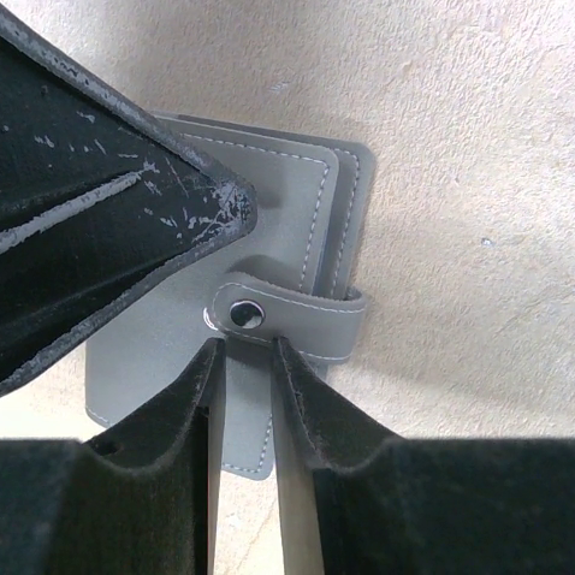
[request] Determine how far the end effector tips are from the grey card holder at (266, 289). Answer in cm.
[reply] 2 centimeters.
